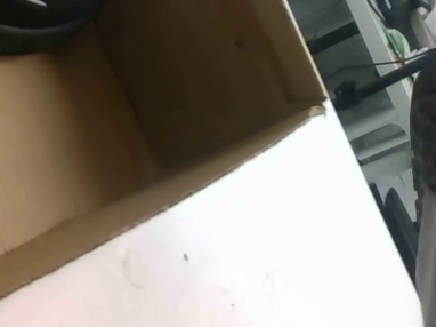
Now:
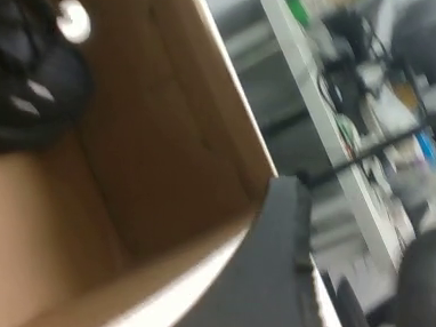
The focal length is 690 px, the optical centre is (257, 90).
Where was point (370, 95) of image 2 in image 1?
[422, 7]
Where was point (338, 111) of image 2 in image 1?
[388, 24]
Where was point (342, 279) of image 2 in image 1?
[391, 191]
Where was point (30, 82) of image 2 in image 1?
out of view
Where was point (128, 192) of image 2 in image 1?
[157, 100]
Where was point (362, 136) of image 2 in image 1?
[413, 50]
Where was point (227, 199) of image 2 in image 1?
[263, 106]
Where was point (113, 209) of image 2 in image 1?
[142, 118]
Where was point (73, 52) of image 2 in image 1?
out of view
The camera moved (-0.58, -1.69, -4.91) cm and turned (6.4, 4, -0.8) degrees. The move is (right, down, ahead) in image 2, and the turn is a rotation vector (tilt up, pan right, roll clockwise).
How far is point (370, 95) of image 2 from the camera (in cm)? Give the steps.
Same point in image 1: (422, 7)
Lens distortion: small
Corrected for the turn = (422, 7) rotated by (-6.4, -4, 0.8) degrees = (371, 87)
Shift in y = 87 − 95 = -8 px, too small to triangulate
Estimated depth ≈ 180.5 cm
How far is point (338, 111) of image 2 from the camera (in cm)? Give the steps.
Same point in image 1: (388, 24)
Lens distortion: small
Corrected for the turn = (388, 24) rotated by (-6.4, -4, 0.8) degrees = (339, 103)
Shift in y = 103 − 111 = -8 px, too small to triangulate
Estimated depth ≈ 153.3 cm
